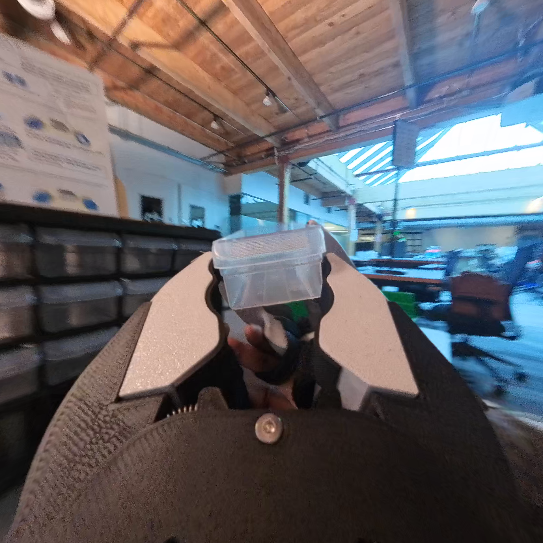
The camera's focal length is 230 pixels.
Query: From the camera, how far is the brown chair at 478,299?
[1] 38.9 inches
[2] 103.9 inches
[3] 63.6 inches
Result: [3] 63.6 inches
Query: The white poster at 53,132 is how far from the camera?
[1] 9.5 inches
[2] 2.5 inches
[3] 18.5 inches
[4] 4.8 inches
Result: [3] 18.5 inches
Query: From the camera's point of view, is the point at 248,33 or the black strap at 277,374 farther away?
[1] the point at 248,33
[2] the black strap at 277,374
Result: [1] the point at 248,33
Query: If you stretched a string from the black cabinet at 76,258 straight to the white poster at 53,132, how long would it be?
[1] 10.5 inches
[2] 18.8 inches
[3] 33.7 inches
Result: [2] 18.8 inches
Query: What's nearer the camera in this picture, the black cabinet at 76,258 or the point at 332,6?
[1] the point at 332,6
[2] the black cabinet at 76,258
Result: [2] the black cabinet at 76,258
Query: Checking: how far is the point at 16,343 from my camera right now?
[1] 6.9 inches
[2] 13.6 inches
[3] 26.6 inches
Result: [1] 6.9 inches
